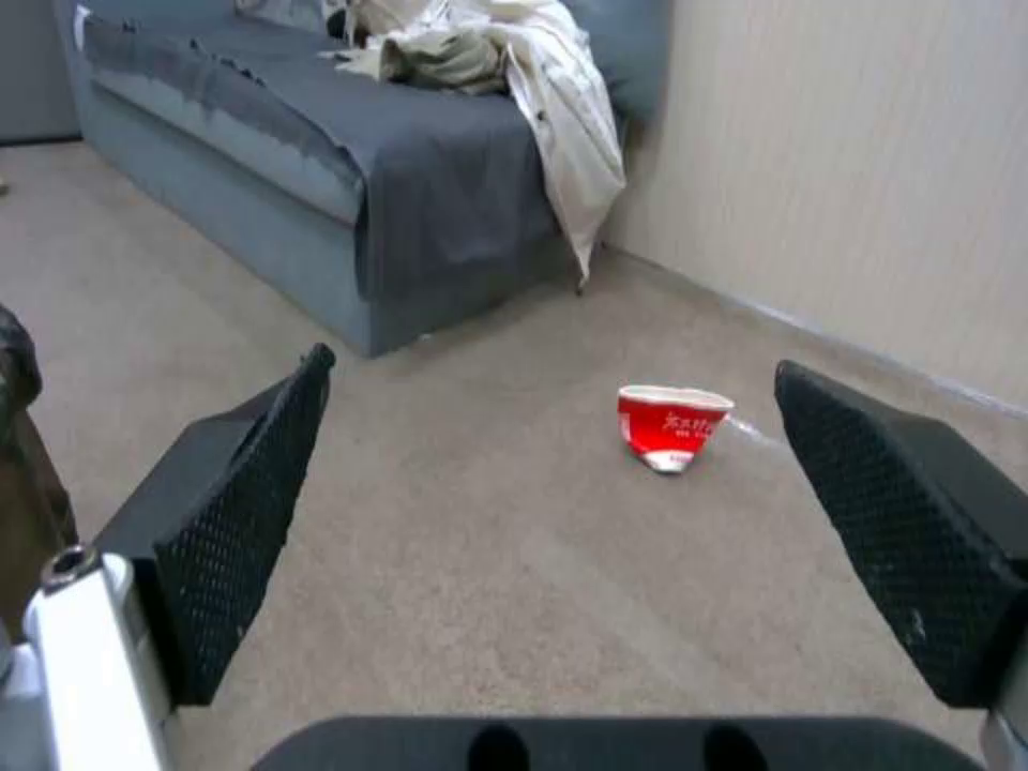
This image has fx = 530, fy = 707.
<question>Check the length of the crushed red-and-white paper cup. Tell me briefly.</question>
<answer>13.2 centimetres or so.</answer>
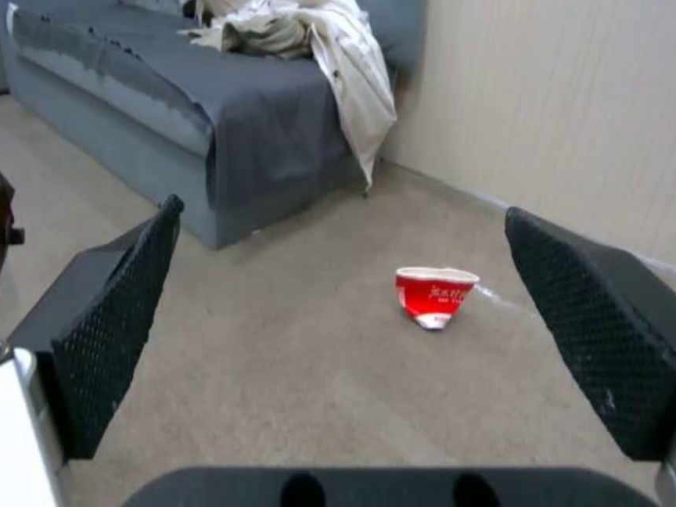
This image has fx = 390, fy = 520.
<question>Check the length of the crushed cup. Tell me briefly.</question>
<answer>12.7 centimetres or so.</answer>
